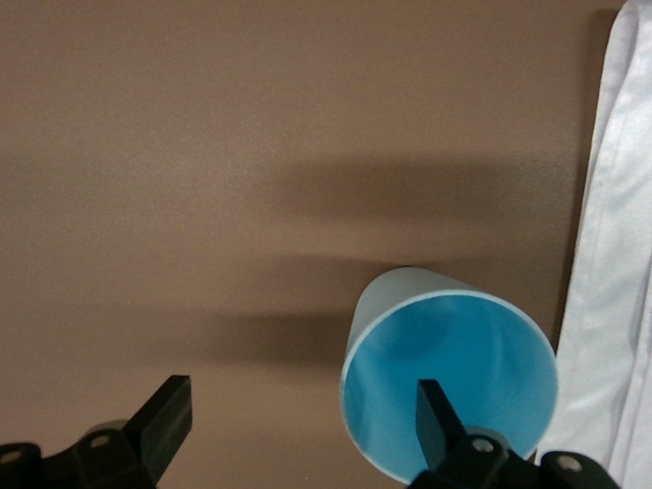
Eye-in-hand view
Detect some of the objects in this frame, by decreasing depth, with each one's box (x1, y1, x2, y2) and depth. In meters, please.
- white cloth: [539, 0, 652, 489], 0.225 m
- white and blue cup: [340, 267, 557, 483], 0.178 m

